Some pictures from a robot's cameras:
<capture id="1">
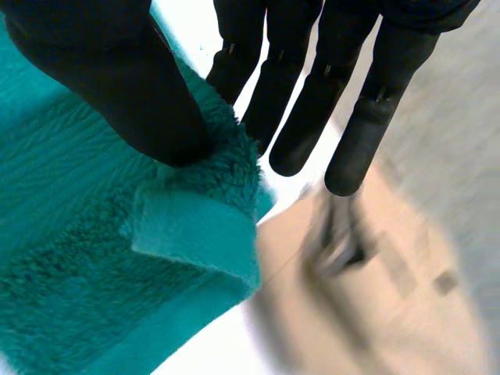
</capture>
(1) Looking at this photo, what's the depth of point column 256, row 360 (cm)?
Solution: Looks like 21.8 cm.
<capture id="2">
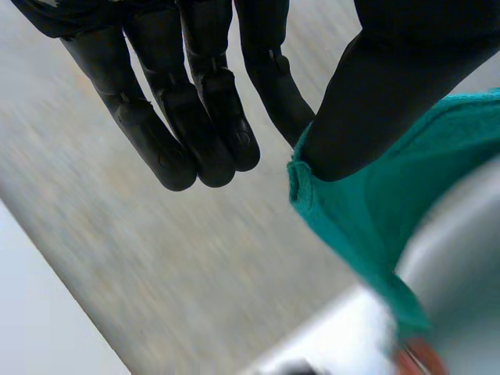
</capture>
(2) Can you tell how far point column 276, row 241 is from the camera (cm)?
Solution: It's about 54.8 cm away.
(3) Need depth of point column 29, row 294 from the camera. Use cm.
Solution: Its depth is about 50.5 cm.
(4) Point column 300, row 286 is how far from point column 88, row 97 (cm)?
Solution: ~49.5 cm
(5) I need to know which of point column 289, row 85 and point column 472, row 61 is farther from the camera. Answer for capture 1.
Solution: Point column 472, row 61 is the more distant one.
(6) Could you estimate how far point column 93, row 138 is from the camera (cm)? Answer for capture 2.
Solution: That's 52.0 cm.
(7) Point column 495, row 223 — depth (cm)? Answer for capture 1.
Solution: 52.2 cm.
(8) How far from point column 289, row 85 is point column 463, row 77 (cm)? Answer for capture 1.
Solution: About 48.6 cm, straight-line.
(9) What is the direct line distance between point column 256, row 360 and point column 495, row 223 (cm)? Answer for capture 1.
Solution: Close to 52.1 cm.
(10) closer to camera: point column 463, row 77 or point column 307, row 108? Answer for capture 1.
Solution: point column 307, row 108
